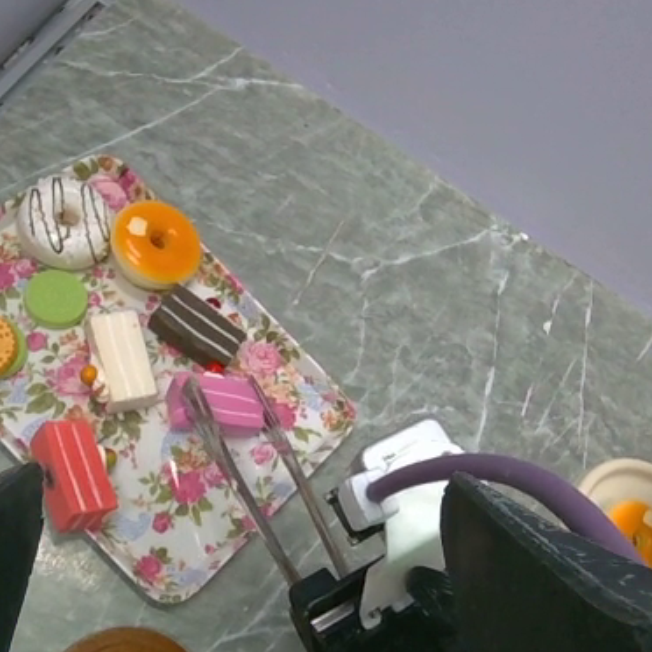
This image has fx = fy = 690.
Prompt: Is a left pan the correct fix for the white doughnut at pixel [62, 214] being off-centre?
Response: Yes.

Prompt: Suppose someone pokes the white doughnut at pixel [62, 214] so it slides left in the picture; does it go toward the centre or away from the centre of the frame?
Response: Away from the centre.

